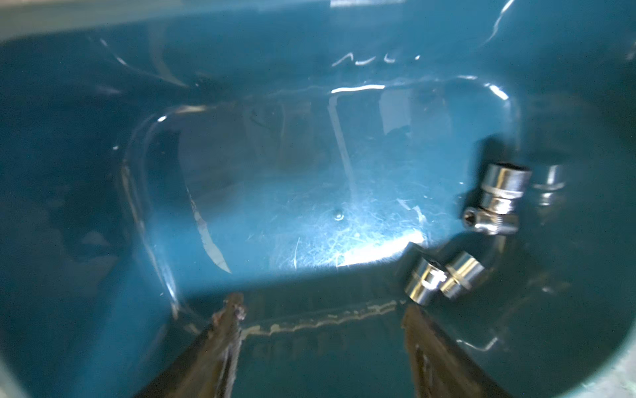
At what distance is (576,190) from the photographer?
4.49 inches

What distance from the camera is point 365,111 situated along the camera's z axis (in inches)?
4.72

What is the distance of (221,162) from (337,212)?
7.0 cm

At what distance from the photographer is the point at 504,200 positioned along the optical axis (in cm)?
12.6

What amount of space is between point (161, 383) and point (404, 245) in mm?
131

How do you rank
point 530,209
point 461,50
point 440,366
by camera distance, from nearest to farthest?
point 440,366 → point 461,50 → point 530,209

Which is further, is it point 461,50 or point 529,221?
point 529,221

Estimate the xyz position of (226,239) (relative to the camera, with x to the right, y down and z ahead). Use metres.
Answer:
(-0.055, 0.025, 0.131)

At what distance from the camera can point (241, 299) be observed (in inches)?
5.59

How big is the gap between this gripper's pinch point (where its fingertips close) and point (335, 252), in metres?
0.049

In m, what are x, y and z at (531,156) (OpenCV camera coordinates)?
(0.122, -0.020, 0.128)

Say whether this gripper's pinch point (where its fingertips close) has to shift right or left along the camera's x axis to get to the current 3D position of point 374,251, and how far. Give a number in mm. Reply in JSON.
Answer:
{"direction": "right", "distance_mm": 35}

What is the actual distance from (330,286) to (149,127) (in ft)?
0.438

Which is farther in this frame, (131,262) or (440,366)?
(131,262)

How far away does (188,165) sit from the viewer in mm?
119

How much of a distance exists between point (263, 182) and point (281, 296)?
0.235ft

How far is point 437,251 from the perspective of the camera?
149mm

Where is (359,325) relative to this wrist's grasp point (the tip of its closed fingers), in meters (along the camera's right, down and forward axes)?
(0.028, 0.036, 0.060)

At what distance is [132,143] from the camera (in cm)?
11.3

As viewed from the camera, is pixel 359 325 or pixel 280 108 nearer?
pixel 280 108

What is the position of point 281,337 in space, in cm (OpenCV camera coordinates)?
(-2.6, 9.2, 15.2)

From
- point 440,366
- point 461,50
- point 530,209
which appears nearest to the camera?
point 440,366

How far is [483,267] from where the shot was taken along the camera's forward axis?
0.487 ft

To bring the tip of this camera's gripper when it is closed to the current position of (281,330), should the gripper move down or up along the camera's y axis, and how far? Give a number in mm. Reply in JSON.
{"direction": "down", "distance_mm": 38}

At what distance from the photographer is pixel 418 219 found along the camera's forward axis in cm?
14.1

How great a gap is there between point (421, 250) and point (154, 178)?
0.540 feet

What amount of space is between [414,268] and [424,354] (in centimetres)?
8.0
